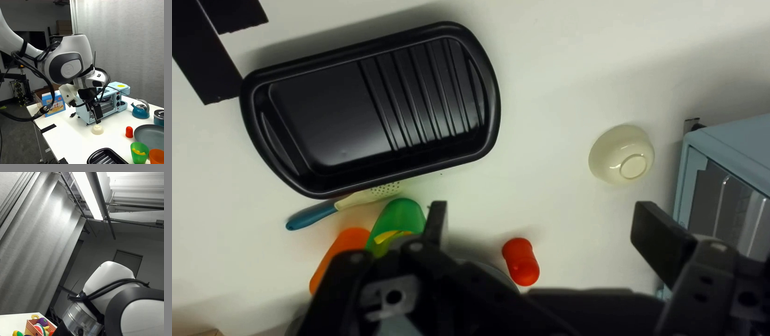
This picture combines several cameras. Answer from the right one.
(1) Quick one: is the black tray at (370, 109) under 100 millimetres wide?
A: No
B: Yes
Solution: A
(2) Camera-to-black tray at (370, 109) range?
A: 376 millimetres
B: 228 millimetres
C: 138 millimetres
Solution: A
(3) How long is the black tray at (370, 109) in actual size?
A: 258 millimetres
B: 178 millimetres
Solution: A
